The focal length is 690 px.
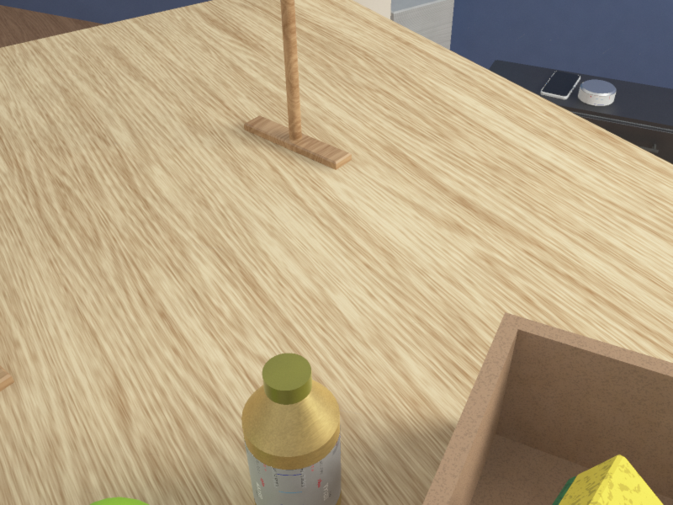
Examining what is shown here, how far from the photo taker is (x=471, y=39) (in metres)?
2.67

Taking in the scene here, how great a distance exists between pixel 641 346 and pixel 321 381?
287mm

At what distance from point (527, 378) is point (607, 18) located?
2.27 meters

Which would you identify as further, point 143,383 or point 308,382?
point 143,383

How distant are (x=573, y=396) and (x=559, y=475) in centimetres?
7.2

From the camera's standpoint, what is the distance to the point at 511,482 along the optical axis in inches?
20.16

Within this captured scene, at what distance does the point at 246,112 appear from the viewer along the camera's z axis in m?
0.97

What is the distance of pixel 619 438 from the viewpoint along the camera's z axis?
1.602ft

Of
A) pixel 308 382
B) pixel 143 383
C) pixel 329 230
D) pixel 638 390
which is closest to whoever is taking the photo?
pixel 308 382

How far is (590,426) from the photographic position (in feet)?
1.62

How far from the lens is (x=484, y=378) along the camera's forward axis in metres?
0.44

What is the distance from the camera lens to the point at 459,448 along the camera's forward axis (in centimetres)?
39.9

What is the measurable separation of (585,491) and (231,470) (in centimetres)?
27.1

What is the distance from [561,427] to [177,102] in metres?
0.72

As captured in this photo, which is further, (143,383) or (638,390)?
(143,383)

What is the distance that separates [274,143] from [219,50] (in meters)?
0.32

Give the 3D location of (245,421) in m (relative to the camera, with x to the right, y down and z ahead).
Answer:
(-0.058, 0.107, 0.441)

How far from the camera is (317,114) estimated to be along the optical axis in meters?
0.96

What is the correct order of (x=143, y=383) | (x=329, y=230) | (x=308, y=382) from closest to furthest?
1. (x=308, y=382)
2. (x=143, y=383)
3. (x=329, y=230)

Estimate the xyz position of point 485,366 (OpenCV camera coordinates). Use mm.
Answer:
(96, 73, 446)

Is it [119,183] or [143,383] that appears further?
[119,183]

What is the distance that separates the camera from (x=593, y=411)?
1.589 ft

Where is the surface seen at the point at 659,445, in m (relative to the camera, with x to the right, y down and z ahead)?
(0.221, 0.132, 0.476)
